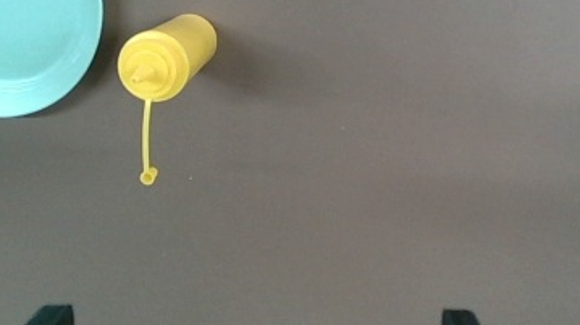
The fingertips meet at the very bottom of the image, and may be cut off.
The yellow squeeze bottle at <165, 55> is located 10.5 in from the end effector's fingertips.
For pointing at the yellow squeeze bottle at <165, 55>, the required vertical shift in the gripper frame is up.
